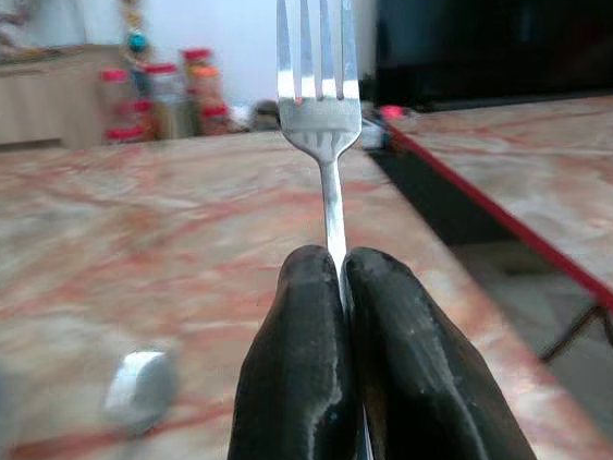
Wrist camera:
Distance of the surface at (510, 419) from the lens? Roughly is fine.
6 cm
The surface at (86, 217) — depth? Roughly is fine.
57 cm
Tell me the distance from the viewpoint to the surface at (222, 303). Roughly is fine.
38 cm
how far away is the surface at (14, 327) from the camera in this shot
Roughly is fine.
36 cm
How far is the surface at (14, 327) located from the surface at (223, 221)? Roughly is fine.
24 cm
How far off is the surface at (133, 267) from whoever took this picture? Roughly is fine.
45 cm
